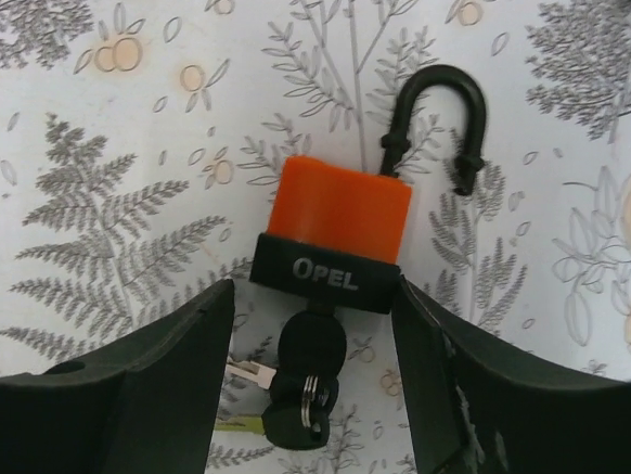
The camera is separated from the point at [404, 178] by 14.8cm.
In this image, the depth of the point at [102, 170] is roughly 15.0cm.
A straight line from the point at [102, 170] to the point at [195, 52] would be 5.3cm long.
